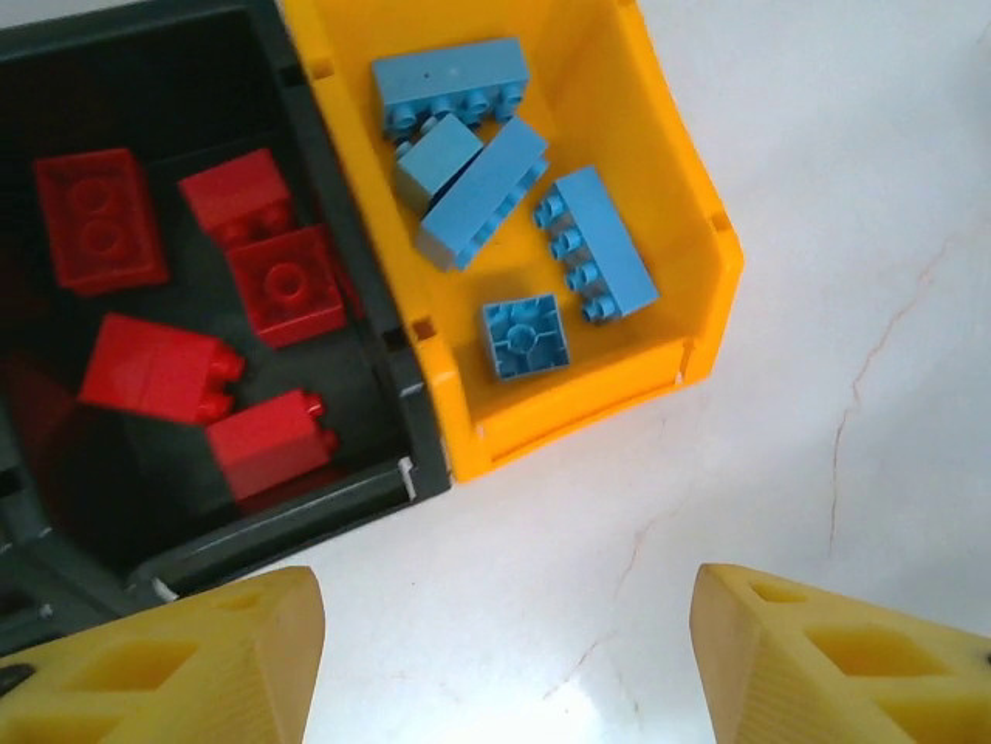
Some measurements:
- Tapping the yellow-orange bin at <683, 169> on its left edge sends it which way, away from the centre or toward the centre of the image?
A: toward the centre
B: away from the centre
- B
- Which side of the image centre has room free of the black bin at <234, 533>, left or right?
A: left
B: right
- B
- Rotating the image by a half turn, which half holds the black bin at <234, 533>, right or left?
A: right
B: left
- A
